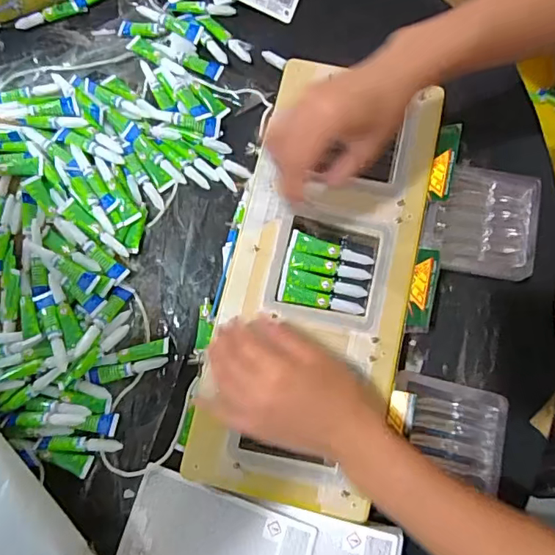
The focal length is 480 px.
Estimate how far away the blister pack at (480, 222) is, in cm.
47.9
